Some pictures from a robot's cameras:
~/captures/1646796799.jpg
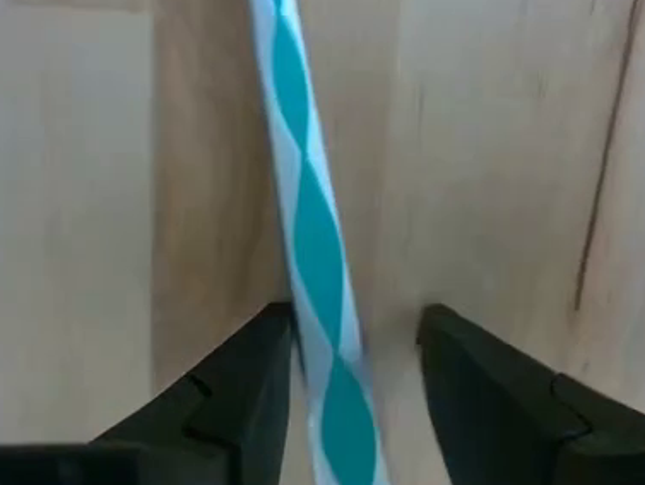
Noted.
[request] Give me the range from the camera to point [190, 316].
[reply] 11.2 centimetres
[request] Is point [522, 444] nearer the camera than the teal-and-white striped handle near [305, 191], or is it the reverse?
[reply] point [522, 444]
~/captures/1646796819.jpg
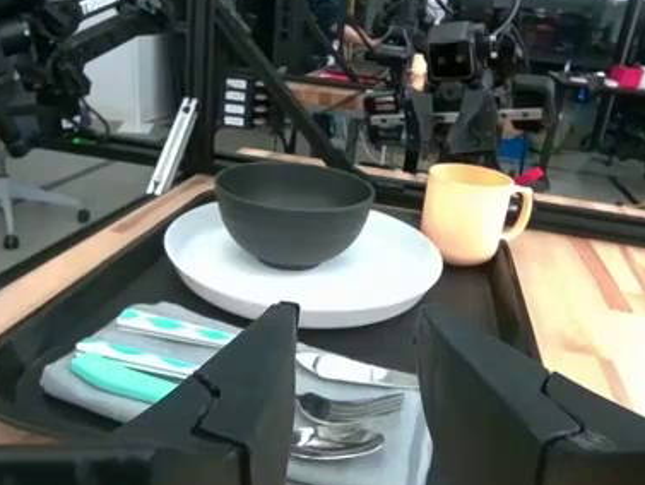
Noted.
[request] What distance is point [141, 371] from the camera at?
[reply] 34.7 centimetres
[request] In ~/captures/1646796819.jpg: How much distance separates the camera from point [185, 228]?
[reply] 54.0 centimetres
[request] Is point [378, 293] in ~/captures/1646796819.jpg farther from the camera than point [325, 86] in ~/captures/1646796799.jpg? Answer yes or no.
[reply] yes
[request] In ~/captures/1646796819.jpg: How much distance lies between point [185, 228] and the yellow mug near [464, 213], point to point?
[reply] 27.6 centimetres
